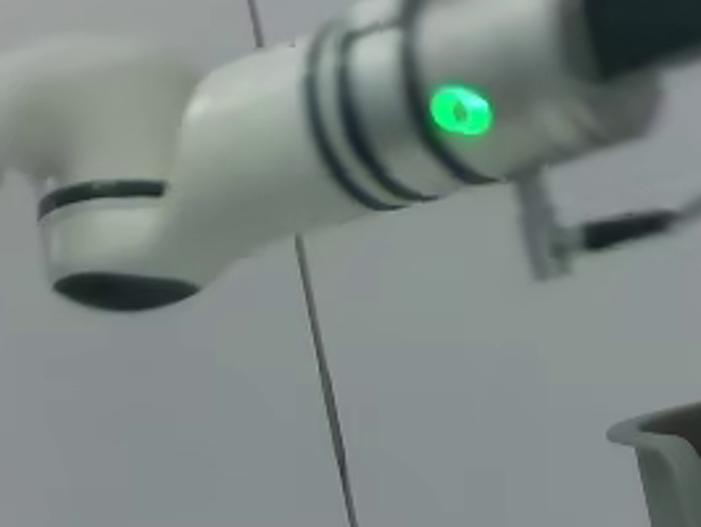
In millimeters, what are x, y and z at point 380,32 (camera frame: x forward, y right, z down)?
(482, 9, -68)

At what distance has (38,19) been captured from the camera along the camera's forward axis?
790mm

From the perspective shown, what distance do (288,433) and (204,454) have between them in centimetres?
4.5

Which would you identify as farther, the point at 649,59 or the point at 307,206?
the point at 307,206

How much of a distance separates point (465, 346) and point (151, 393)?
168mm

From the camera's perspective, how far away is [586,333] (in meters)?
0.86

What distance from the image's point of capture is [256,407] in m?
0.81

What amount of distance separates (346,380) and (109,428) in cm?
12.5

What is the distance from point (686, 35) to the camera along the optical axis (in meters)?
0.43

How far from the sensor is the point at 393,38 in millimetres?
479

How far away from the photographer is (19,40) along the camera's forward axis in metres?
0.79

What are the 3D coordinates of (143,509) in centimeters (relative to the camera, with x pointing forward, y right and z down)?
(79.9, -10.5, 12.5)

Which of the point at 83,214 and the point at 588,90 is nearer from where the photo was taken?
the point at 588,90

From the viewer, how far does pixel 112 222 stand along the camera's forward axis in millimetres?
520

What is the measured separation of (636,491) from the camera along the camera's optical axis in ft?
2.83

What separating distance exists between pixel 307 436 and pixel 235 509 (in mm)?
53

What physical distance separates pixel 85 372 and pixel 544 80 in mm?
402

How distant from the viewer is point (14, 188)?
78.5 centimetres

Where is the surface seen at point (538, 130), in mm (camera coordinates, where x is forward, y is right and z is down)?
(464, 54, -38)

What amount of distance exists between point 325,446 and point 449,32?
15.42 inches
